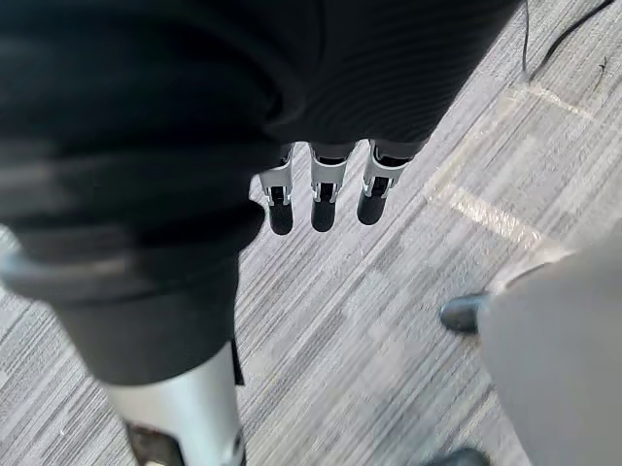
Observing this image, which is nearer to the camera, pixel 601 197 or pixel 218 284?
pixel 218 284

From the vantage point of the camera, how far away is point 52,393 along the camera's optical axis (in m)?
0.693

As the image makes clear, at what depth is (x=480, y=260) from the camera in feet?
1.693

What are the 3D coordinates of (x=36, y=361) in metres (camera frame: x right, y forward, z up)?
(-0.661, 0.727, -0.287)

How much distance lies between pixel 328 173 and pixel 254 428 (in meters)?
0.571

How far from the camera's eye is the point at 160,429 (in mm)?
65

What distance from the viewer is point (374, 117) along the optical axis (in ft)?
0.232

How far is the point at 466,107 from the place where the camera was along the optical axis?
1.879 feet

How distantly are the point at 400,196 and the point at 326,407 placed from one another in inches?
16.45

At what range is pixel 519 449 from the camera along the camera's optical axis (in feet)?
1.487

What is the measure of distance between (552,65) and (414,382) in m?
0.641

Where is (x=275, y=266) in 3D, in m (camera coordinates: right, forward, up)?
(-0.057, 0.612, -0.043)

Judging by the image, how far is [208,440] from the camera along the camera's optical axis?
0.227ft

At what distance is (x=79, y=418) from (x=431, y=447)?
73.8 cm

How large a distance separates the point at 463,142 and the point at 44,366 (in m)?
1.069

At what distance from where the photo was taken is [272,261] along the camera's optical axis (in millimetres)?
616

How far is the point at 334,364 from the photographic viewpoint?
0.547 meters

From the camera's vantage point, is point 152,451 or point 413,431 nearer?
point 152,451

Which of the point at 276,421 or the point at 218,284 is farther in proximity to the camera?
the point at 276,421

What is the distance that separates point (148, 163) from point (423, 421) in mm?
589

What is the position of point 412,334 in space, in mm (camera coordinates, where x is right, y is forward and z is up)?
(194, 523, -157)
